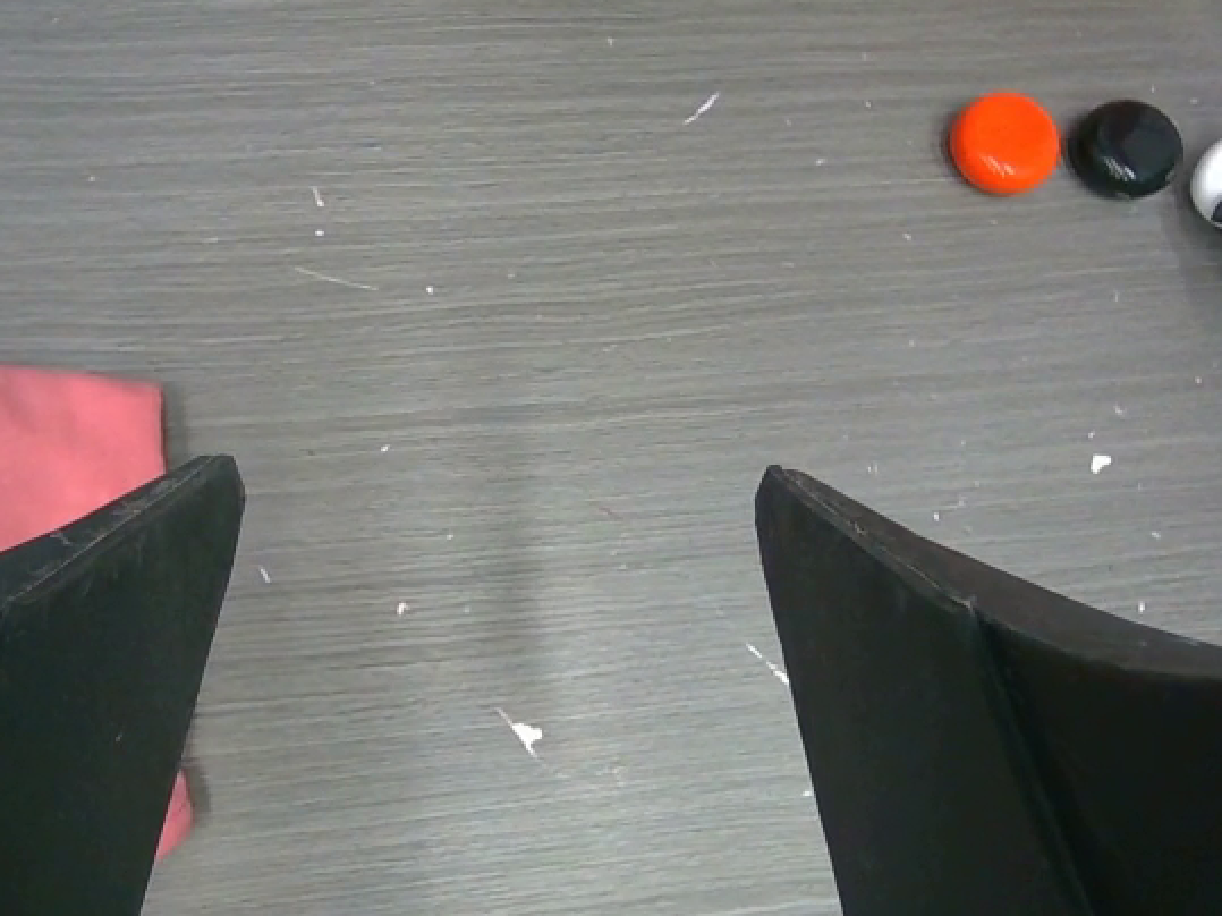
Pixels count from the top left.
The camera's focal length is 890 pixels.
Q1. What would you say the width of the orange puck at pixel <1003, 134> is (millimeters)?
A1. Around 50 mm across.

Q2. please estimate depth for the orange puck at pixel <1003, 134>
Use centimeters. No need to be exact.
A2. Somewhere near 41 cm.

